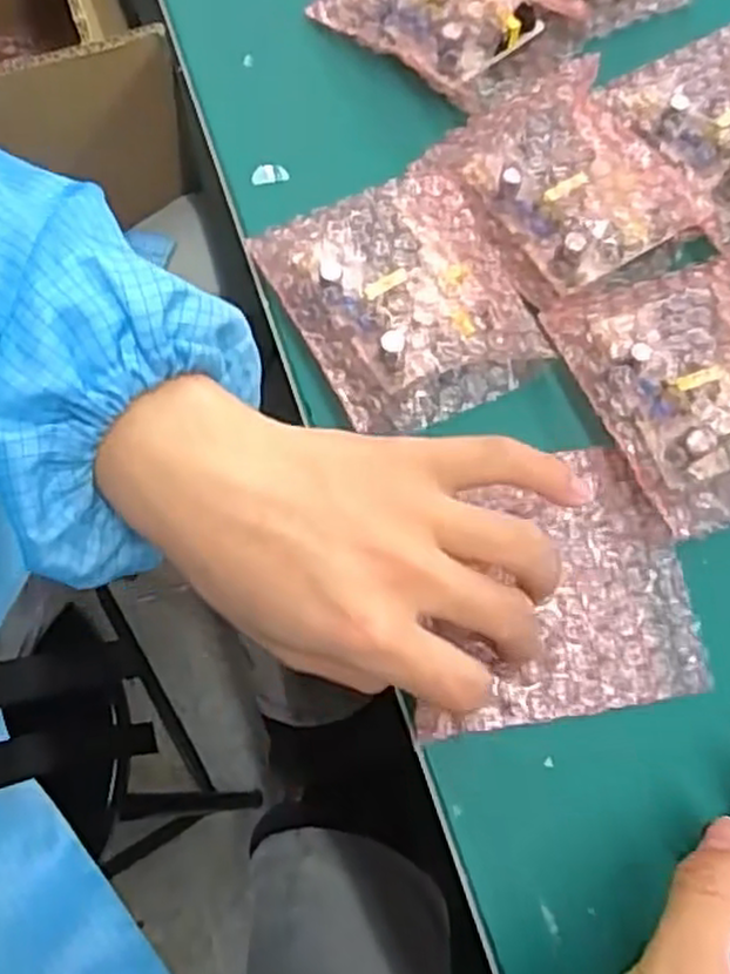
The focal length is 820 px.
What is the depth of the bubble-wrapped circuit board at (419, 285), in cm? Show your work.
Opposite edges: (345, 198), (463, 412)
Physical size ≈ 10.4 cm
Apparent size = √((463 − 345)² + (412 − 198)²) = 244 px
Distance = focal length × physical size ÷ apparent size = 820 × 10.4 ÷ 244 = 35.0 cm
